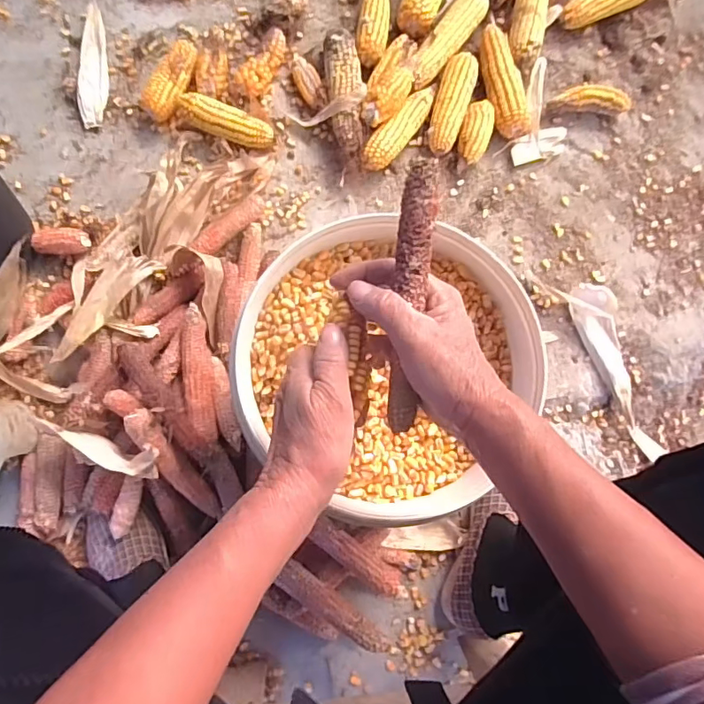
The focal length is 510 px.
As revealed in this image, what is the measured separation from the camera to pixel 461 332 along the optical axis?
0.308 meters

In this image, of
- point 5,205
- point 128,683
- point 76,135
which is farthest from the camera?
point 76,135

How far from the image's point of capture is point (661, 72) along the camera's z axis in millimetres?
806

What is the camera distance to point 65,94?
0.707 metres

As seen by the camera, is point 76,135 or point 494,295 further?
point 76,135

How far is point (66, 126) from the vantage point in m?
0.704

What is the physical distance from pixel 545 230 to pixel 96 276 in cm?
61.2

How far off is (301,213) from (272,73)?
0.207 m

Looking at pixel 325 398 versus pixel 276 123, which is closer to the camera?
pixel 325 398

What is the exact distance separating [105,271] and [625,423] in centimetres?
71.8

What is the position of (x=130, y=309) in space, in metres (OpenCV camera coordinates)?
(-0.286, -0.054, 0.647)

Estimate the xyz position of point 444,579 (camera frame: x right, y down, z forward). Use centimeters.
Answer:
(11.7, 29.0, 64.0)

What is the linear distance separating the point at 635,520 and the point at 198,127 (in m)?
0.686

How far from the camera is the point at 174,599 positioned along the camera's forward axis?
9.75 inches

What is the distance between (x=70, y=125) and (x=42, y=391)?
1.225 feet

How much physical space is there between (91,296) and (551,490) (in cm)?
56.2

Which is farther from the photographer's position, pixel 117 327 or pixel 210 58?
pixel 210 58

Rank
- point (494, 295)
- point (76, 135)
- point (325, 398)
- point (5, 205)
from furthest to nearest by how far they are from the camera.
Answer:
point (76, 135) → point (5, 205) → point (494, 295) → point (325, 398)

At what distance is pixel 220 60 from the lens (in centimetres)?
71.1

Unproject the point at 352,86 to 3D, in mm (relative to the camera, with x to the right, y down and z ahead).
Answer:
(-2, -355, 698)

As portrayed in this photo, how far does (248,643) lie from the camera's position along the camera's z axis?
24.10 inches

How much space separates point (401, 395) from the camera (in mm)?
338

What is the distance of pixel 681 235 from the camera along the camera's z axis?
0.751 m
